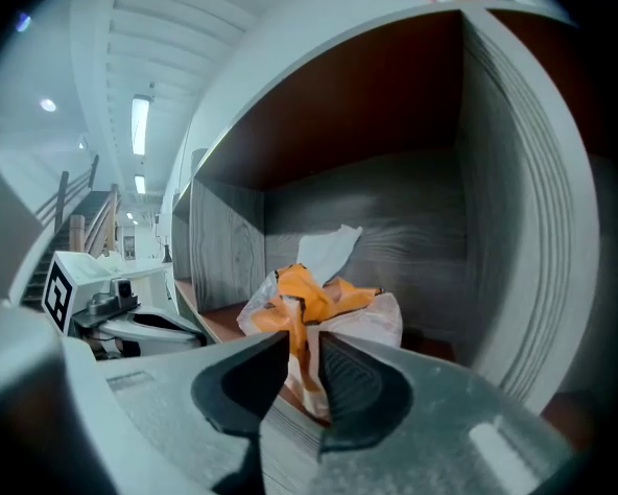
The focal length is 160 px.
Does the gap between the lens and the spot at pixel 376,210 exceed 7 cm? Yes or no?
yes
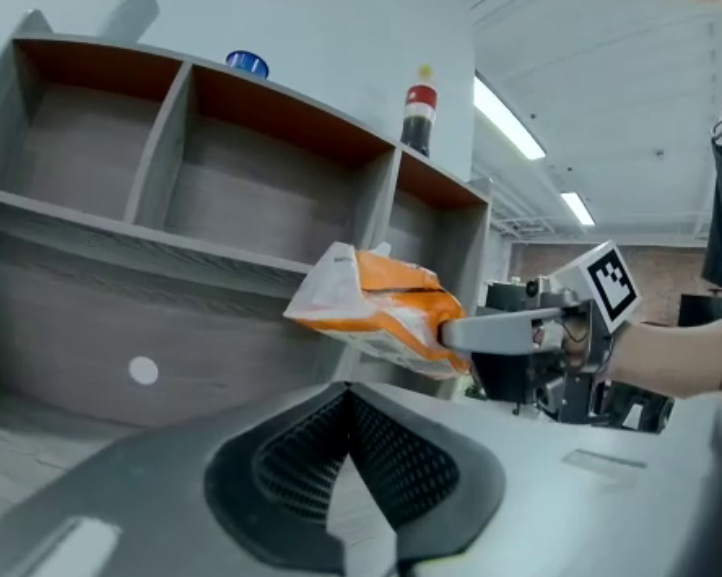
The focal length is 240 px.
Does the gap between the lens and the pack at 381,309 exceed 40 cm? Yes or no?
no
